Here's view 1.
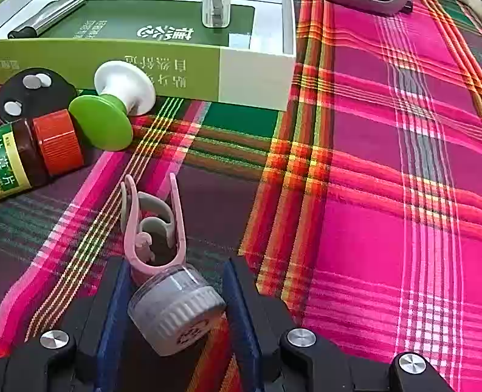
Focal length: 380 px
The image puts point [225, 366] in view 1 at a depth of 5 in.
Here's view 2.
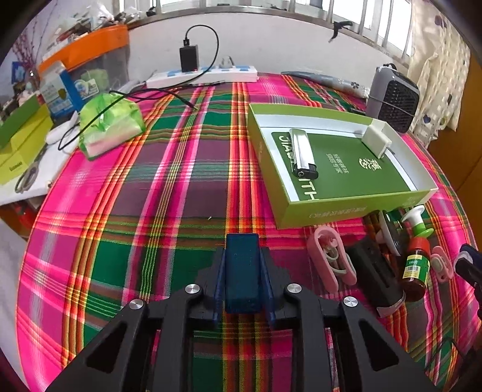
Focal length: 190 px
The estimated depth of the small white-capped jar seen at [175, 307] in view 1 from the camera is 4 in.
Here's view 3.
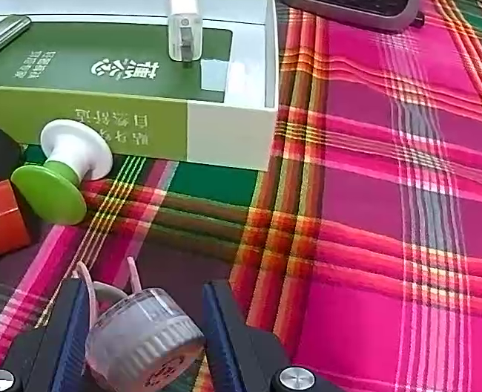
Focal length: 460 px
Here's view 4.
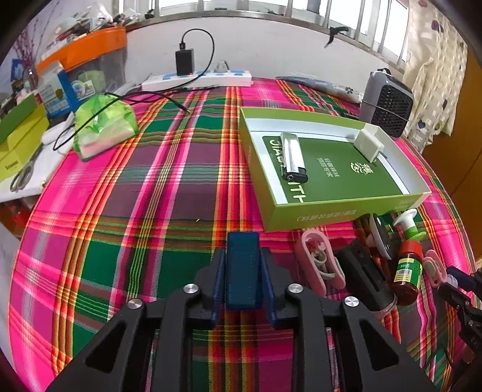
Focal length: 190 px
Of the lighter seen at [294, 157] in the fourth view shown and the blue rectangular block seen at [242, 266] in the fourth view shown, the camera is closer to the blue rectangular block.
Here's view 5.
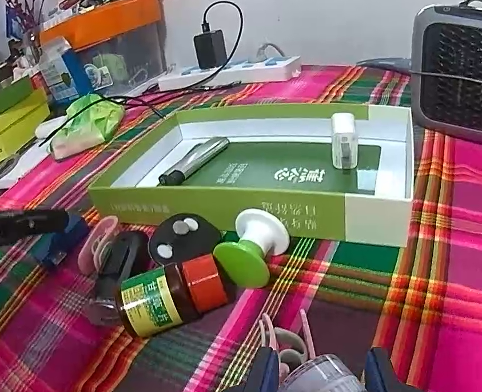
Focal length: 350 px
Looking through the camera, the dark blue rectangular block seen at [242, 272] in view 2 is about 4 in away.
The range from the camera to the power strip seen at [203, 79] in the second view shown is 13 in.
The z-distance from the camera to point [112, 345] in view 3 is 4 in.
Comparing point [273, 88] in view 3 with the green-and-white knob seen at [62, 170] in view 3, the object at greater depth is point [273, 88] in view 3.
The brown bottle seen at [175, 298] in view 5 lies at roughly 7 in from the camera.
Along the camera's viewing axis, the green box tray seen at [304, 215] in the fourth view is 5 in out.
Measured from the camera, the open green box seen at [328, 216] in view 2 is 5 in away.
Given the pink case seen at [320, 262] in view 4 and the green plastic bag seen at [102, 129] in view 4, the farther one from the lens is the green plastic bag.
